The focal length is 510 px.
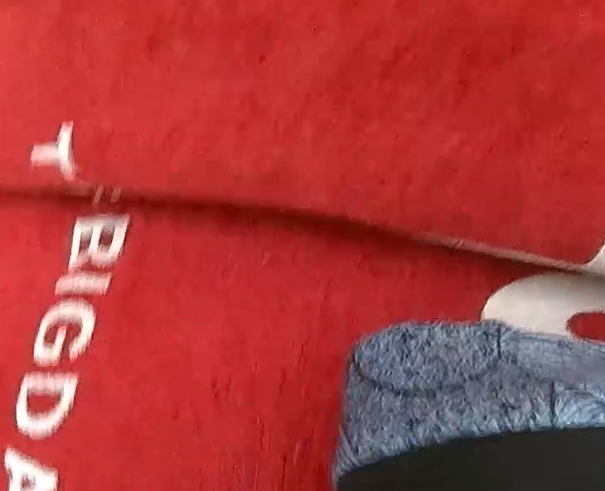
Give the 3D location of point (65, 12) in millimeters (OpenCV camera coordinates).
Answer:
(-91, -93, 166)

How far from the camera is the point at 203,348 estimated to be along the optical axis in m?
0.21

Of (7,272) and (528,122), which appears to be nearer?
(528,122)

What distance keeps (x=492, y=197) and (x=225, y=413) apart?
0.13 metres

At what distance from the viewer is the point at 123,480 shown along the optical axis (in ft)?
0.60

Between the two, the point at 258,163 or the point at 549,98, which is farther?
the point at 258,163

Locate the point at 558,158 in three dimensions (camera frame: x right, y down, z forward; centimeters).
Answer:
(8.9, -3.6, 16.8)

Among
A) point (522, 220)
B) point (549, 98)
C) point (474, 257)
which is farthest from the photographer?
point (474, 257)

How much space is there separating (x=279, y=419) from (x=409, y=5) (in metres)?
0.16

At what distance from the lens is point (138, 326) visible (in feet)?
0.73

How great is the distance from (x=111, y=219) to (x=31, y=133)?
0.07 m

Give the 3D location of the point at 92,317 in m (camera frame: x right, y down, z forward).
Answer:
(-0.100, 0.029, 0.228)

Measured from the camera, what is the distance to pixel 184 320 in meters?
0.22

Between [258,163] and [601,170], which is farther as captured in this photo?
[258,163]

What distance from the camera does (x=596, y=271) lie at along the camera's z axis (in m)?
0.19

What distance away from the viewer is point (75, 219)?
0.26 metres

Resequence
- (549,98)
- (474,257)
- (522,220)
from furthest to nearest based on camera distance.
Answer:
(474,257) > (522,220) > (549,98)

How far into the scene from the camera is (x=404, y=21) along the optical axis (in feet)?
0.50

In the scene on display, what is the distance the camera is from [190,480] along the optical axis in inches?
7.10

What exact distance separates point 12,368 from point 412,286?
0.640 ft

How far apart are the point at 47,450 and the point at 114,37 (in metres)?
0.17

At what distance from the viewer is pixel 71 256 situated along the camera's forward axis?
0.820 feet
